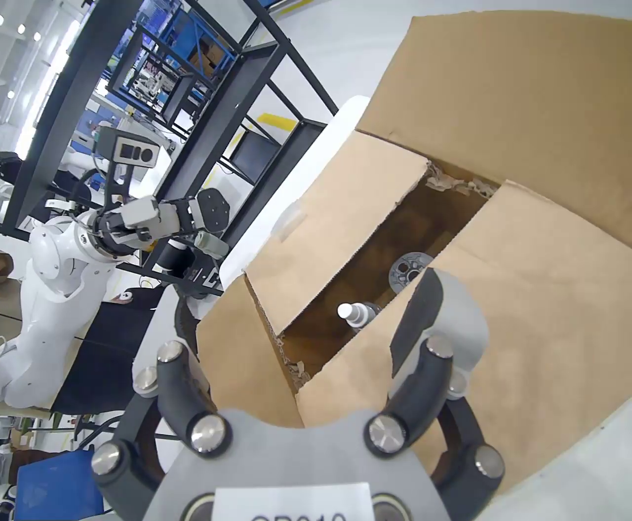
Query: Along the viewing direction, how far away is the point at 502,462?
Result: 2.4 inches.
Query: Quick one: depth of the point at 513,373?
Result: 4.5 inches.
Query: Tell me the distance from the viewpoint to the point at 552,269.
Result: 4.8 inches.
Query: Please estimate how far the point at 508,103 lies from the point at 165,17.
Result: 153.8 inches.
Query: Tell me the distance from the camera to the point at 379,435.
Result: 2.1 inches.
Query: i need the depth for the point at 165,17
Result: 96.4 inches.
